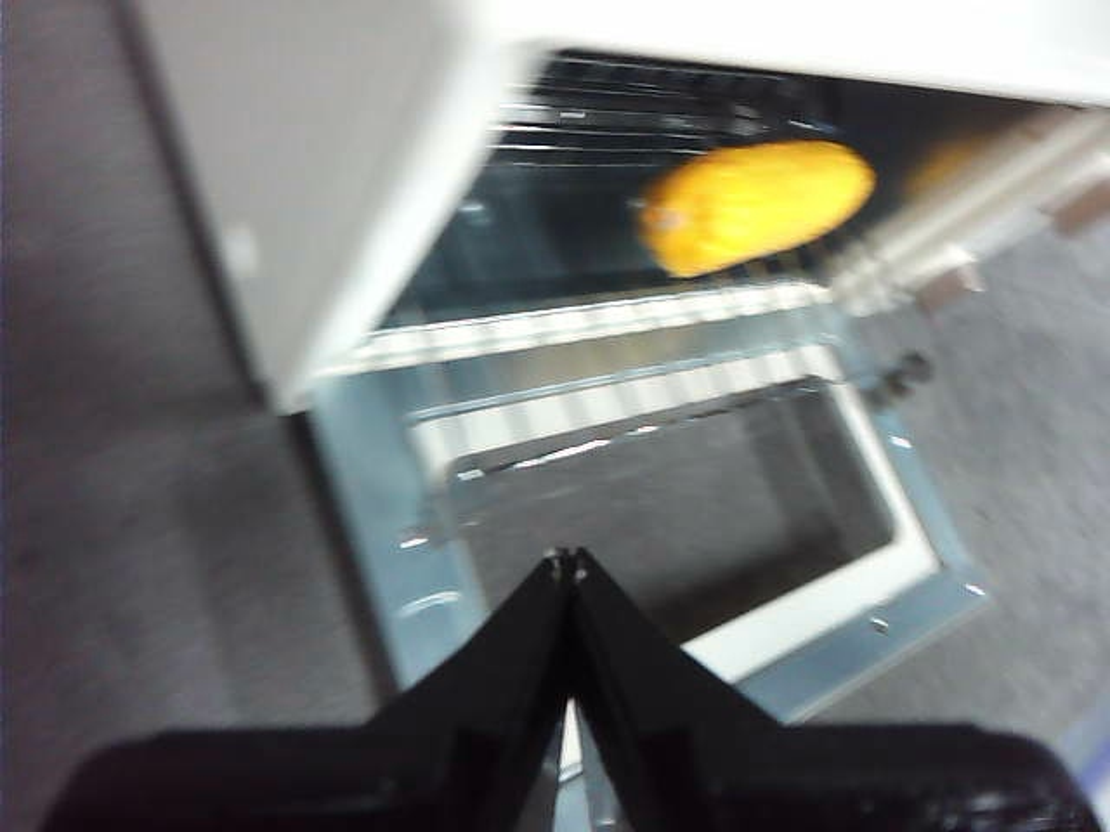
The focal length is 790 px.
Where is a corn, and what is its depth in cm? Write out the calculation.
Position in the image: (758, 207)
Edges: (741, 147), (771, 254)
Apparent size = √((771 − 741)² + (254 − 147)²) = 111 px
Actual size ≈ 4.6 cm
Distance = focal length × actual size / apparent size = 790 × 4.6 / 111 = 32.7 cm
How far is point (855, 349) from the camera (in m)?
0.448
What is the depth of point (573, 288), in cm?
34.1
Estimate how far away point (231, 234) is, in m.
0.237
